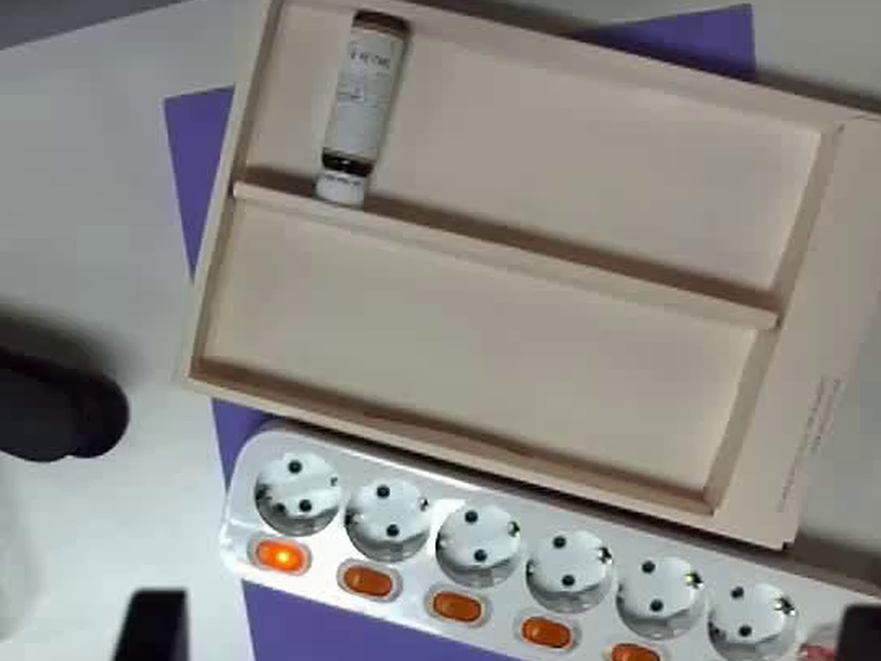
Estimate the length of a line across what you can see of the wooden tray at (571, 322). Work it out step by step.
True span: about 28.5 cm
Edges: (218, 179), (859, 339)
Apparent span = sqrt((859 - 218)^2 + (339 - 179)^2) = 661 px
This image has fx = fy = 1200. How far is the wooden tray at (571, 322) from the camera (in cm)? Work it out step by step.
Distance from the camera = focal length * true span / apparent span = 1200 * 28.5 / 661 = 51.7 cm
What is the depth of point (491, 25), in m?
0.505
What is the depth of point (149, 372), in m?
0.569
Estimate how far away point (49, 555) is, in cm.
59.4
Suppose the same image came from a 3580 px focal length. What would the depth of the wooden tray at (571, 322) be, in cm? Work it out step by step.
Distance from the camera = focal length * true span / apparent span = 3580 * 28.5 / 661 = 154.4 cm
